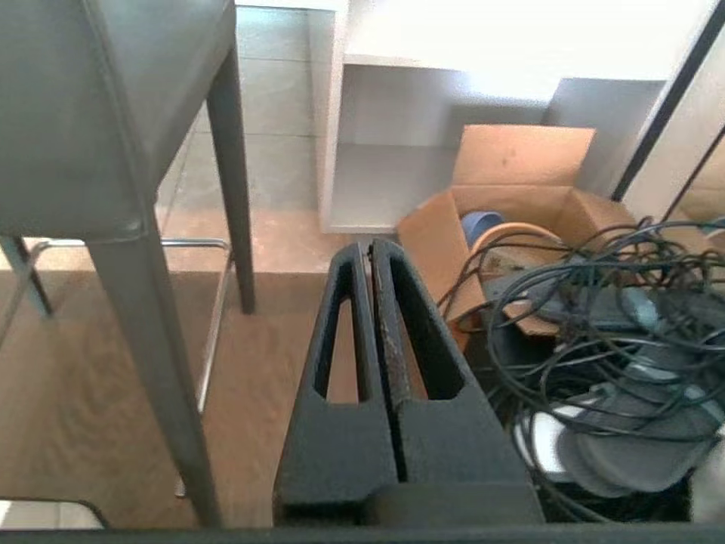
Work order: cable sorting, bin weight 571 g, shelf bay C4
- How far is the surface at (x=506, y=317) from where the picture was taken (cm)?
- 64.1 cm
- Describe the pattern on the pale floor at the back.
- Straight tile lines
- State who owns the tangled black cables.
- Can't tell from the photo
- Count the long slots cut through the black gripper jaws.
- Two
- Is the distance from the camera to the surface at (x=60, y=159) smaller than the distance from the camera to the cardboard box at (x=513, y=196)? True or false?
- true
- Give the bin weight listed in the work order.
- 571 g
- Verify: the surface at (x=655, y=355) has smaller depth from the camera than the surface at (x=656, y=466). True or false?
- false
